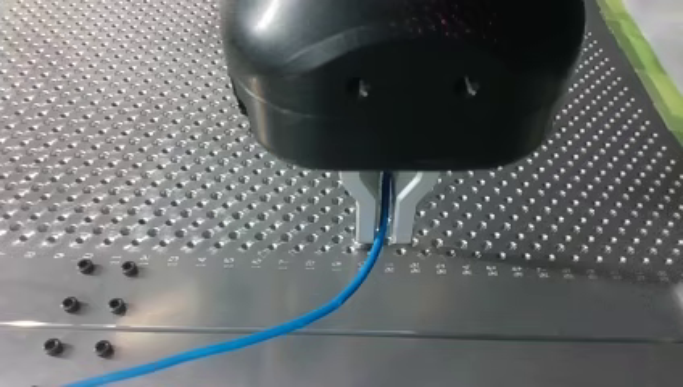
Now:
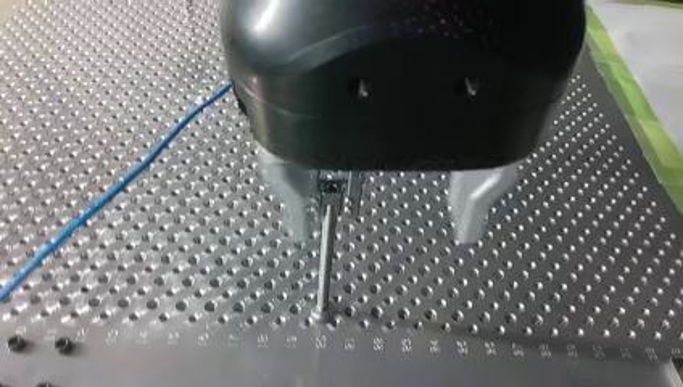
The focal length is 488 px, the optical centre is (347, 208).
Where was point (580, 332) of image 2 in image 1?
[599, 259]
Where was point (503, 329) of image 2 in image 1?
[528, 256]
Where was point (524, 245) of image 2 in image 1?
[545, 185]
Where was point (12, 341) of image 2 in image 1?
[81, 264]
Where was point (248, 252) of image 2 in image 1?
[290, 190]
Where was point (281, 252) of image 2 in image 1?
[319, 190]
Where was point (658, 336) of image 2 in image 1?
[669, 261]
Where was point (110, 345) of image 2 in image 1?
[172, 268]
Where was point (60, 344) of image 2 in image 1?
[126, 266]
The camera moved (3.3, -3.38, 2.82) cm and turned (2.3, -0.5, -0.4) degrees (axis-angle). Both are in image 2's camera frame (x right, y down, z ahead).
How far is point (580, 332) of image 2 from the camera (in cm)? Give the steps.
Match in image 1: (599, 259)
Lens distortion: small
With the camera's turn undone = (599, 259) rotated by (-2.3, 0.5, 0.4) degrees = (605, 281)
Shift in y = 281 - 332 = -51 px
Pixels from centre = 281 - 208 = 73 px
Depth = (focal length · move down - pixels from centre · move ahead) / shift = (488 · (-3.38) - 73 · 2.82) / (-51) = (-1649.44 - 205.86) / (-51) = -1855.3 / (-51) = 36.4 cm
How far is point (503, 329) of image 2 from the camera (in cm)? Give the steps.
Match in image 1: (528, 256)
Lens distortion: small
With the camera's turn undone = (528, 256) rotated by (-2.3, 0.5, 0.4) degrees = (533, 277)
Shift in y = 277 - 329 = -52 px
Pixels from centre = 277 - 208 = 69 px
Depth = (focal length · move down - pixels from centre · move ahead) / shift = (488 · (-3.38) - 69 · 2.82) / (-52) = (-1649.44 - 194.58) / (-52) = -1844.02 / (-52) = 35.5 cm
